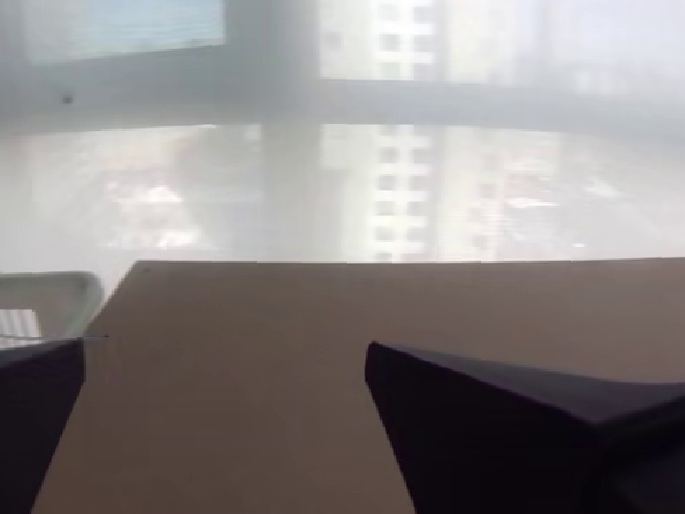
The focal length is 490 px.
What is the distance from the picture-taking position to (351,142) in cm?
64.5

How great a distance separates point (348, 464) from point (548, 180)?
1.802ft

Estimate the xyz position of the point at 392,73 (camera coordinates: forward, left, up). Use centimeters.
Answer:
(61.0, -7.4, 23.9)

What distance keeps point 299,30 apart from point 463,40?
222 mm

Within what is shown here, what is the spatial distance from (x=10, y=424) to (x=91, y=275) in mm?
447

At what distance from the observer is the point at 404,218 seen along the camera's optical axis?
2.273ft

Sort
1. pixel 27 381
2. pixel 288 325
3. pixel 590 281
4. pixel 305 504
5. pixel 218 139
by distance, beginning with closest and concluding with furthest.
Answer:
pixel 27 381 → pixel 305 504 → pixel 288 325 → pixel 590 281 → pixel 218 139

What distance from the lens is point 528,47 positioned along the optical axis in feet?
1.975

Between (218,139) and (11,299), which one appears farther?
(218,139)

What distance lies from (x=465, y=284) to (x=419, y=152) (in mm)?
220

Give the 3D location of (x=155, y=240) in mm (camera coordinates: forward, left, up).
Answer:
(683, 277, 23)

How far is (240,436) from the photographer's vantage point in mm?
309

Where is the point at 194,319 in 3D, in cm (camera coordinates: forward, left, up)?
(43.5, 13.7, -6.0)

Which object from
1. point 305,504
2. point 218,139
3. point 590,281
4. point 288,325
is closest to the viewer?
point 305,504

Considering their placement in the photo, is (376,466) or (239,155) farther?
(239,155)

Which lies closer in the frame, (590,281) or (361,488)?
(361,488)

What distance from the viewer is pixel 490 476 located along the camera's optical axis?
7.0 cm

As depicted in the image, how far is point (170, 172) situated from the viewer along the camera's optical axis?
2.110ft

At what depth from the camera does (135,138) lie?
61.8cm

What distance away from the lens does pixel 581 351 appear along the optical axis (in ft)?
1.334

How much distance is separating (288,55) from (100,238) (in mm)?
395

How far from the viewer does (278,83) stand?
60.5 centimetres

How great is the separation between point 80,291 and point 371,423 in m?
0.327
